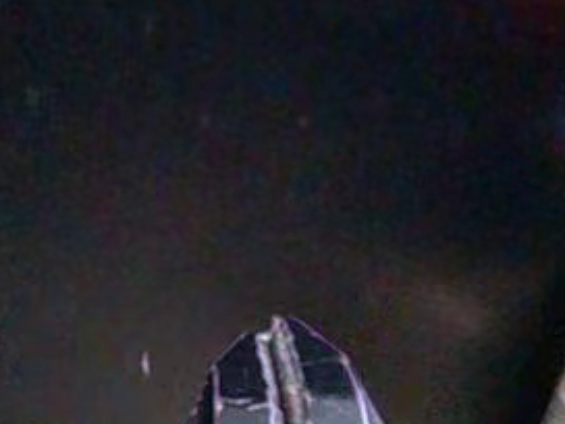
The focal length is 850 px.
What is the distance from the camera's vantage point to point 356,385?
3.57 inches

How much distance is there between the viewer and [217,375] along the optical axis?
3.66 inches

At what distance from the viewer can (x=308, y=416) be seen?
86 millimetres

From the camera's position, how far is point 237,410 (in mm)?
87

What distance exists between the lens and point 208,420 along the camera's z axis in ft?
0.286

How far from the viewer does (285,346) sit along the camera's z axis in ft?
0.325
